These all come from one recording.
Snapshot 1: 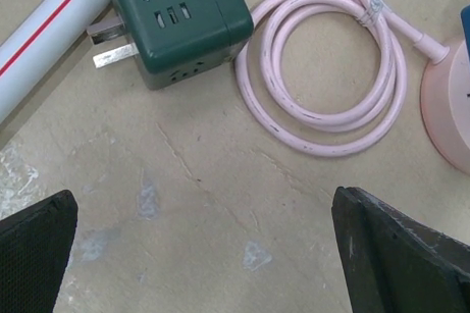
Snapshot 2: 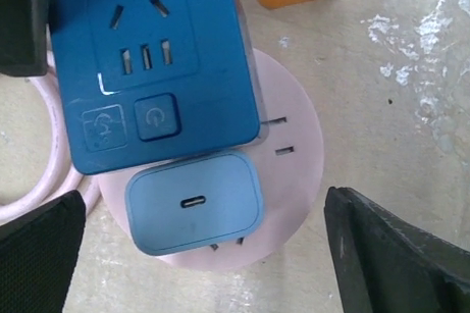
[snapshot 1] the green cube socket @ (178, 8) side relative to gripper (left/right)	Left.
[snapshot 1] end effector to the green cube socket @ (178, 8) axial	9.6 cm.
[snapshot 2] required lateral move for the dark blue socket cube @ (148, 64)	Left.
